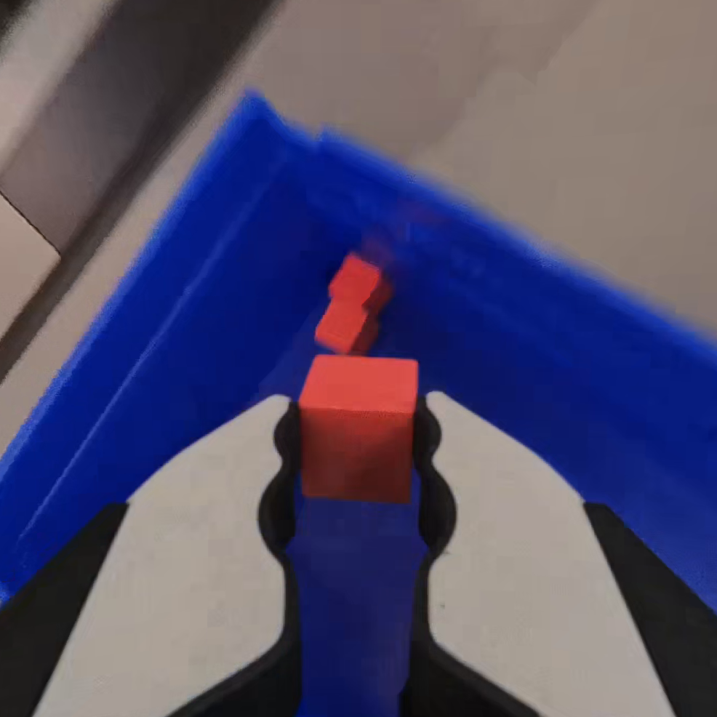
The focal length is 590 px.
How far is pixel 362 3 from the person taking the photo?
350 mm

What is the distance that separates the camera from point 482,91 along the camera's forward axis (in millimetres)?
312

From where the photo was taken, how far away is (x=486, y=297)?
8.61 inches

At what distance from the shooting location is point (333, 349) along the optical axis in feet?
0.919

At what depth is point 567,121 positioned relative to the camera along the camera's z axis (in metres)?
0.292

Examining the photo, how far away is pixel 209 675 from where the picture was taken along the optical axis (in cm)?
6.2

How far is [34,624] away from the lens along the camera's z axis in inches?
2.73

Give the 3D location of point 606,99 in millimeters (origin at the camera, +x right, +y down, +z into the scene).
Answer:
(114, -114, 289)

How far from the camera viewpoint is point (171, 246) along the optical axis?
228 millimetres

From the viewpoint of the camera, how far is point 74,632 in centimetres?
6.8
